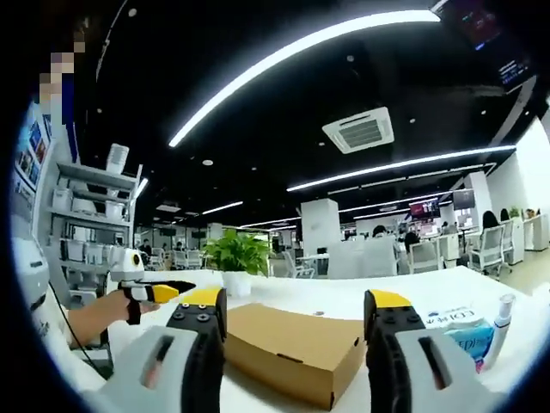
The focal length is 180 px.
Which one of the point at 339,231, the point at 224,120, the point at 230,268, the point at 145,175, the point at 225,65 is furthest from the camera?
the point at 339,231

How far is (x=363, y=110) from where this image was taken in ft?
6.38

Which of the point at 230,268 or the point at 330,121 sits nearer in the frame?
the point at 230,268

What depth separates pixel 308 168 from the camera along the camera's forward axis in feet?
12.23

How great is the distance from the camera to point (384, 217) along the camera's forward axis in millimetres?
5093

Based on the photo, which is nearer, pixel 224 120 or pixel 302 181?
pixel 224 120

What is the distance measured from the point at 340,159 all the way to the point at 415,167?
7.199 ft

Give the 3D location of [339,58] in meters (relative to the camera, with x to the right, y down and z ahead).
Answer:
(0.539, -1.599, 1.370)

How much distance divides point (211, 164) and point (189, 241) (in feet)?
10.11

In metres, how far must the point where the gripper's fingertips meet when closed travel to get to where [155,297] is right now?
0.26

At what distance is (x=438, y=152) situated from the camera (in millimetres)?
2805

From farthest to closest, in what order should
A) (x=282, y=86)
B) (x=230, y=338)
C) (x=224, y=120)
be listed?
(x=224, y=120), (x=282, y=86), (x=230, y=338)

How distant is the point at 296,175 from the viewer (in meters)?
4.03

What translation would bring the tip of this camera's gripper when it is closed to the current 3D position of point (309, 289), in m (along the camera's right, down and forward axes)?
(0.098, 0.367, 0.762)

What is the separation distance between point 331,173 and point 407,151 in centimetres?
178.8

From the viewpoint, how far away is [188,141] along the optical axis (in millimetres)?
2541

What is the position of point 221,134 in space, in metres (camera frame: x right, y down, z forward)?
(-1.063, -1.175, 2.530)

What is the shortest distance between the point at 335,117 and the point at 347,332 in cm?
261.8

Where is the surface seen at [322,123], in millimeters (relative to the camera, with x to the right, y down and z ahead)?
(495, -1268, 2429)

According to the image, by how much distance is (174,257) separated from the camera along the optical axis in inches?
183.12

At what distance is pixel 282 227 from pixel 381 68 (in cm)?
491.8

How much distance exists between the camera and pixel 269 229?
5627mm

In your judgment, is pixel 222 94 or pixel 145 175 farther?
pixel 145 175

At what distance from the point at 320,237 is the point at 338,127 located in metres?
3.97

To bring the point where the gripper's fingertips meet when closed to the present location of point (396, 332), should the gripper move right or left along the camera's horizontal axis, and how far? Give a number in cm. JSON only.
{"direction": "right", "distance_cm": 3.5}

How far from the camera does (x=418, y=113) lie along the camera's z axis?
193.8 cm

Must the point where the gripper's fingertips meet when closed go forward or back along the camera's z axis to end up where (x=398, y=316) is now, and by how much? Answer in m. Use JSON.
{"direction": "back", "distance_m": 0.062}
